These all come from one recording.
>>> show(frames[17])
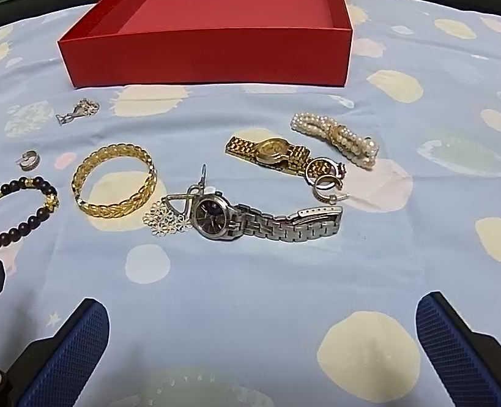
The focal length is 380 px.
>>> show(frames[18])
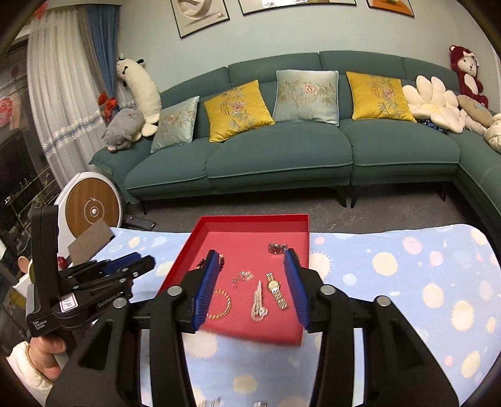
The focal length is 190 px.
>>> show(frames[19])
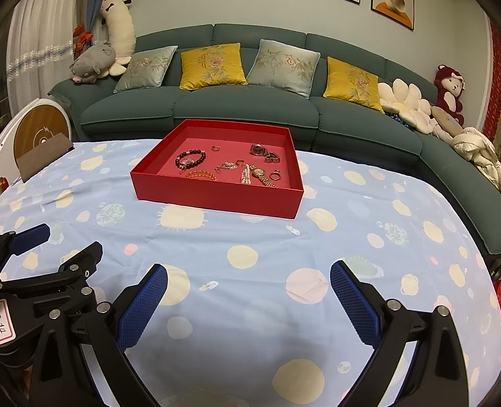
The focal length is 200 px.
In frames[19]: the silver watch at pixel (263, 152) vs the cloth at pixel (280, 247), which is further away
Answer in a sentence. It's the silver watch.
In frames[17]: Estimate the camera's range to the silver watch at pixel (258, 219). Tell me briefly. 20.0 centimeters from the camera.
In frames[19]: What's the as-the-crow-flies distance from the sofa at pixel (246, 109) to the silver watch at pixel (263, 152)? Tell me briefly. Roughly 55.8 centimeters.
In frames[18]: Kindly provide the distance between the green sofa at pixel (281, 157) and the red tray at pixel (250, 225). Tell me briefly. Around 50.0 centimeters, point to point.
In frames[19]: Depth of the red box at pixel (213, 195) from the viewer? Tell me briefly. About 26.2 centimeters.
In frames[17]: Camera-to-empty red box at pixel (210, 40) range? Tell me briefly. Looks like 25.9 centimeters.
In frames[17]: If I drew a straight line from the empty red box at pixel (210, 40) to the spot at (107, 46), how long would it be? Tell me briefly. Roughly 8.6 centimeters in a straight line.
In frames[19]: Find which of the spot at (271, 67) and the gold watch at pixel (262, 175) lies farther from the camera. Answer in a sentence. The more distant is the spot at (271, 67).
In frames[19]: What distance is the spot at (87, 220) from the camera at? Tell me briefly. Maybe 23.8 centimeters.
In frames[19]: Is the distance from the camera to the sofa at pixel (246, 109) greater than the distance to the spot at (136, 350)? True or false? True.
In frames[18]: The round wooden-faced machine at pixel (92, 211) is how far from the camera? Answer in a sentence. The round wooden-faced machine at pixel (92, 211) sits about 94.5 centimeters away.
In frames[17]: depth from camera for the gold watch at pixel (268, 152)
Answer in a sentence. I'd estimate 22.9 centimeters.
